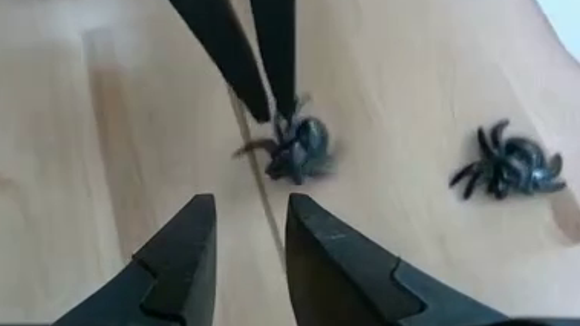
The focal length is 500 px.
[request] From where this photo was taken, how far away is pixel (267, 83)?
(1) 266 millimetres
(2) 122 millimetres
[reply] (2) 122 millimetres
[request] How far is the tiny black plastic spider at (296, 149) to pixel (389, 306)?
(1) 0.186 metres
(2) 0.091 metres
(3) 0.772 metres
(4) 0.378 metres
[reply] (2) 0.091 metres
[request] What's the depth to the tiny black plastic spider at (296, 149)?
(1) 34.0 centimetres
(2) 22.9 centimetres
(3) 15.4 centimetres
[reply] (3) 15.4 centimetres
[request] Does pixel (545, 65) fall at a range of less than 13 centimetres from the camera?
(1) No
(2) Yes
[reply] (1) No
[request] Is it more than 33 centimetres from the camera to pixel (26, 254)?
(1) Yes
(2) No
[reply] (2) No
